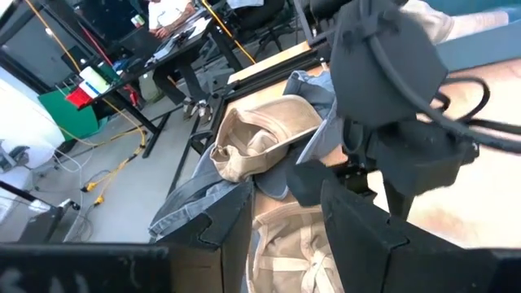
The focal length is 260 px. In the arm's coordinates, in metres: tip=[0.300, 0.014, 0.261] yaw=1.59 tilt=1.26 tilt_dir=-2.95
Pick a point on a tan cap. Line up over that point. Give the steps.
Tan cap: pixel (445, 28)
Going straight down, the gripper lands: below the picture
Offset right in the picture ≈ 0.225 m
Offset up in the picture ≈ 0.355 m
Picture right, in the arm's axes = (cos(yaw), sin(yaw)) = (cos(1.59), sin(1.59)) = (-0.019, 1.000)
Picture up, in the arm's axes = (-sin(yaw), cos(yaw)) = (-1.000, -0.019)
Move = offset right × picture right + offset up × picture up = 0.225 × (-0.019, 1.000) + 0.355 × (-1.000, -0.019) = (-0.359, 0.218) m
Target = tip + move = (0.300, 0.014) + (-0.359, 0.218) = (-0.059, 0.232) m
Length of the move = √((-0.359)² + 0.218²) = 0.420 m
Already lined up (within 0.02 m)? 0.420 ≥ 0.02, so no
